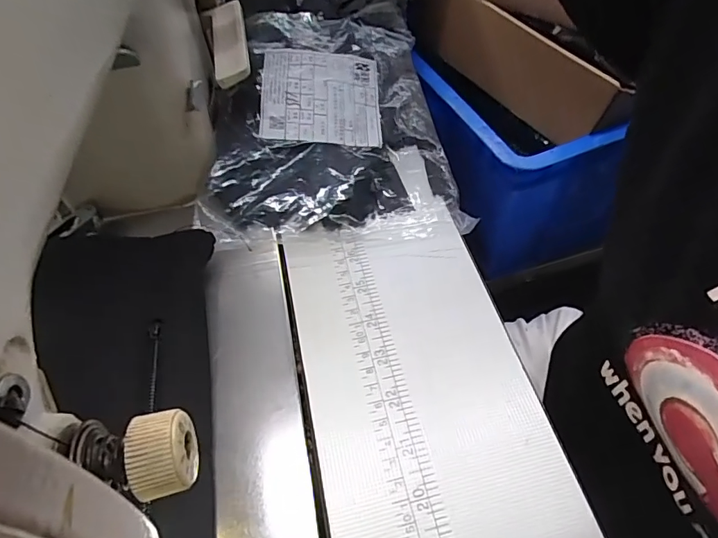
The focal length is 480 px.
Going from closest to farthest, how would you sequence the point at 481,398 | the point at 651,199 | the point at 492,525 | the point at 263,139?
the point at 492,525 → the point at 481,398 → the point at 263,139 → the point at 651,199

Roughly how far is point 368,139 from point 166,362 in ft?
0.769

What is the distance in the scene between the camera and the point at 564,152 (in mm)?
458

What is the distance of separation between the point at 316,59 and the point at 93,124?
6.82 inches

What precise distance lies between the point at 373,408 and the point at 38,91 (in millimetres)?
378

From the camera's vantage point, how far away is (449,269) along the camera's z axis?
0.309 m

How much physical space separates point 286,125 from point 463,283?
0.171m

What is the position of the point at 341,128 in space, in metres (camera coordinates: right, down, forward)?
(-0.013, -0.105, 0.357)

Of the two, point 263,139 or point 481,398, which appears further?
point 263,139

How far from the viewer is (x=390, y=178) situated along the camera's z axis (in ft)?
1.153

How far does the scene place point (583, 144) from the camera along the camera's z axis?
18.29 inches

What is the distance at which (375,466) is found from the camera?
238mm

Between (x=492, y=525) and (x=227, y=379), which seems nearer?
(x=492, y=525)

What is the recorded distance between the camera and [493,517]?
22.3cm

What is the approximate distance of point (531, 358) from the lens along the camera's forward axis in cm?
47.3

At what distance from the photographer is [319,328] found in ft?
0.944

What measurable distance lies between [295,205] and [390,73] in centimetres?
16.4

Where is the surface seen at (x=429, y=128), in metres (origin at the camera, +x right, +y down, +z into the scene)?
(0.059, -0.117, 0.397)

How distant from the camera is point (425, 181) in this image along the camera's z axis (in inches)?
14.14

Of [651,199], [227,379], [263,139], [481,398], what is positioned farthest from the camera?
[651,199]

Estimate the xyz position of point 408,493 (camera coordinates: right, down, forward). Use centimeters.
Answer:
(2.4, 10.6, 22.9)

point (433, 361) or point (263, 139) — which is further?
point (263, 139)

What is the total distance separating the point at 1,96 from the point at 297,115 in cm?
25.5
